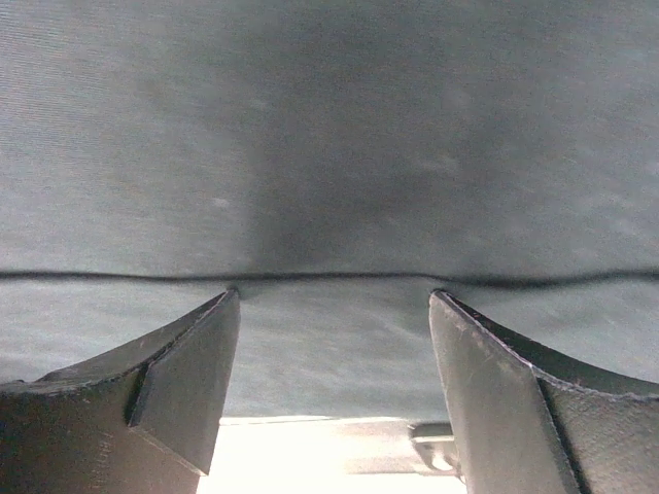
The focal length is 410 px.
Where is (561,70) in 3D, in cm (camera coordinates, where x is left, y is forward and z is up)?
(-4.9, 8.8, 4.0)

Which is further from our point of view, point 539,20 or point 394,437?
point 394,437

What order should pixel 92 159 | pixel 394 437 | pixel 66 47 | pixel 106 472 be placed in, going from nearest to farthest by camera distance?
1. pixel 106 472
2. pixel 66 47
3. pixel 92 159
4. pixel 394 437

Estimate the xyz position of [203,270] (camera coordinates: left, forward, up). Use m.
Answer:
(0.049, 0.147, -0.006)

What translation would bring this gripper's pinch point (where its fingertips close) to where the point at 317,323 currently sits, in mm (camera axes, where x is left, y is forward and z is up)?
(7, 17, -11)

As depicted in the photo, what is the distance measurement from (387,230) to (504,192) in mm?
35

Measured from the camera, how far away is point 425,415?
0.232m

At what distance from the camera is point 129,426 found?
0.072 m

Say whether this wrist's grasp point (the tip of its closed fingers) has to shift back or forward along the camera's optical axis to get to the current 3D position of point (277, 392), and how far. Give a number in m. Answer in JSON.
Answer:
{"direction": "forward", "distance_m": 0.069}

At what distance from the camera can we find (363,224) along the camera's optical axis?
12.5 centimetres

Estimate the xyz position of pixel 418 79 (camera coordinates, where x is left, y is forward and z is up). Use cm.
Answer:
(-1.8, 9.1, 3.9)

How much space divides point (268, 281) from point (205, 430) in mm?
55

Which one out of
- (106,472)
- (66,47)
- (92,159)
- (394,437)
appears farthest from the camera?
(394,437)

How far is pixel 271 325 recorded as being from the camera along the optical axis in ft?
0.555

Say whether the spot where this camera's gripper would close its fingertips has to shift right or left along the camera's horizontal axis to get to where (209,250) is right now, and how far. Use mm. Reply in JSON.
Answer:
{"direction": "left", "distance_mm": 43}

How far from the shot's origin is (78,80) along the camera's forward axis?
9.7 centimetres

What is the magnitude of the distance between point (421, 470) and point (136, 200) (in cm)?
29.2

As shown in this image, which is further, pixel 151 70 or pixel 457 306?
pixel 457 306

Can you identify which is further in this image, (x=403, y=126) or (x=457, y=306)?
(x=457, y=306)

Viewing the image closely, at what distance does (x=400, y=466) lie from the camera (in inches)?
12.23

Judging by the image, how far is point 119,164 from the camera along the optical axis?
11.4 cm

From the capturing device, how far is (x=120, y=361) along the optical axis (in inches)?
3.27

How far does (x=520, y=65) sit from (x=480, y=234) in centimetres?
5.2

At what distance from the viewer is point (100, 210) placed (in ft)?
0.419

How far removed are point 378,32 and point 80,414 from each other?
8.7 cm

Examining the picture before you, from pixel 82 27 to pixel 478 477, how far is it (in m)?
0.140

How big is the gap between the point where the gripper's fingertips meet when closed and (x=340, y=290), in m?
0.005
